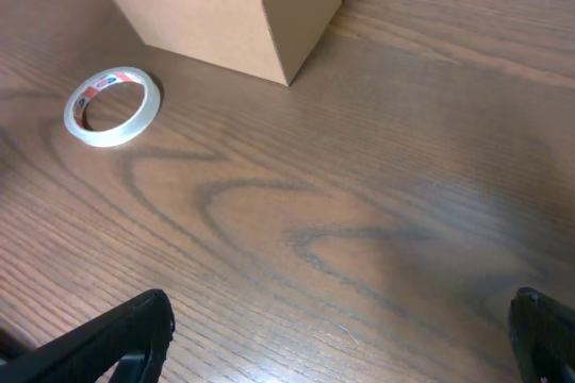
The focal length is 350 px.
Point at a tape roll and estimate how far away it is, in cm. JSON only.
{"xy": [104, 138], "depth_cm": 33.1}
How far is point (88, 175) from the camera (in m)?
0.324
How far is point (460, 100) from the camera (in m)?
0.322
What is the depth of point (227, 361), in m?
0.245
